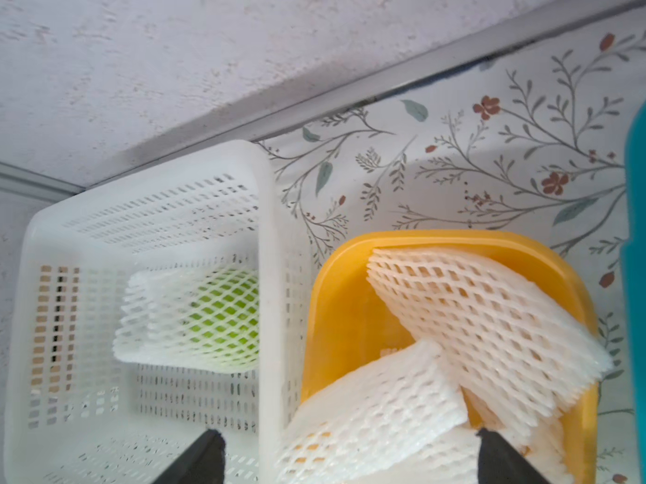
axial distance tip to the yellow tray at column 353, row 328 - 15 cm
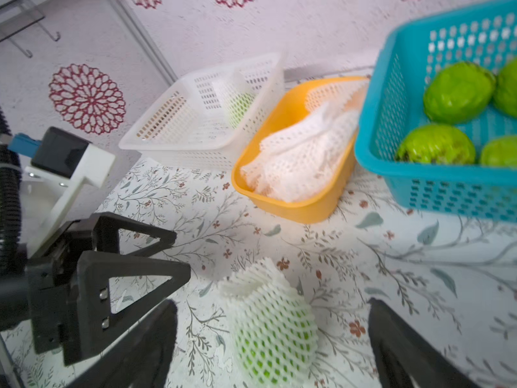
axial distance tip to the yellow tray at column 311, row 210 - 16 cm
